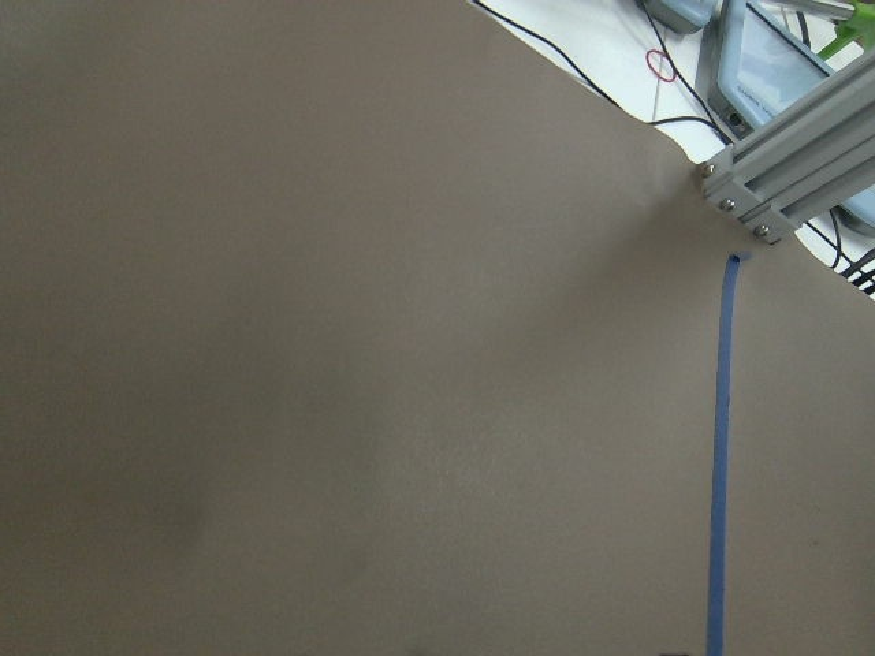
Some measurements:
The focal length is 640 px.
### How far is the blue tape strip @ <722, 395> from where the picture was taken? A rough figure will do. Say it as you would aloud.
fourteen inches

